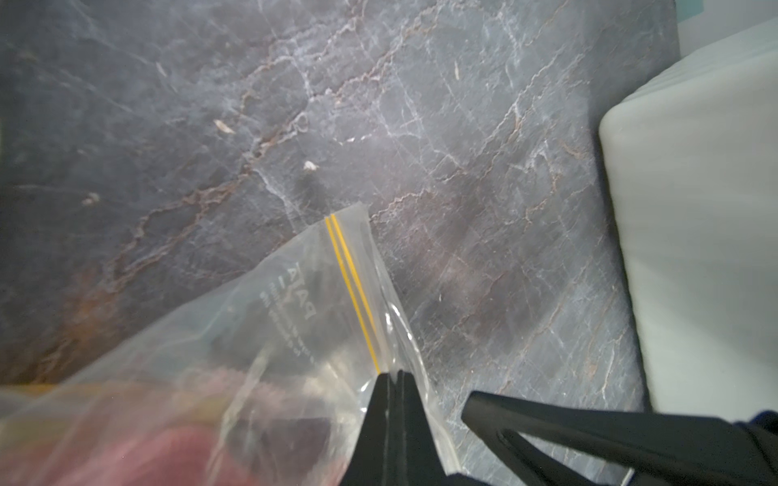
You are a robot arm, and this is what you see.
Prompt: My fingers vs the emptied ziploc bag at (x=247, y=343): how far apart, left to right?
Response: 52 mm to the left.

